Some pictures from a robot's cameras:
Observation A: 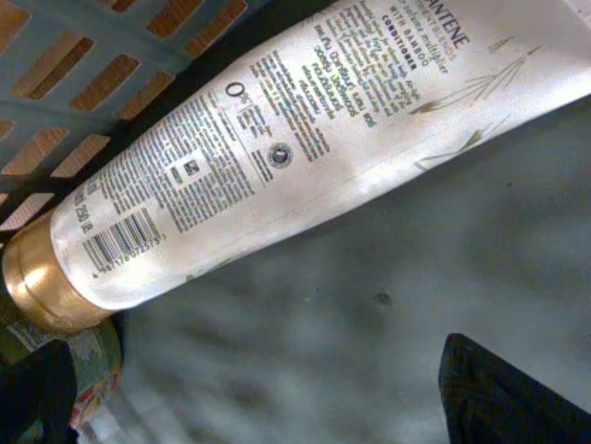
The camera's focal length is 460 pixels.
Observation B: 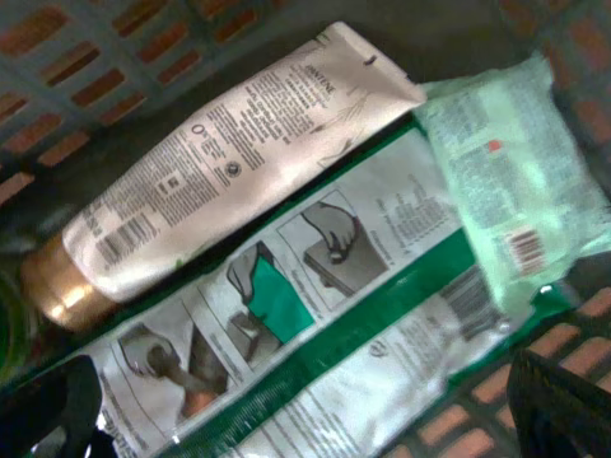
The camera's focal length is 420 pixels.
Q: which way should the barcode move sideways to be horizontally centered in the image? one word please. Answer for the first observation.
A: right
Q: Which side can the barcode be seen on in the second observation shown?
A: left
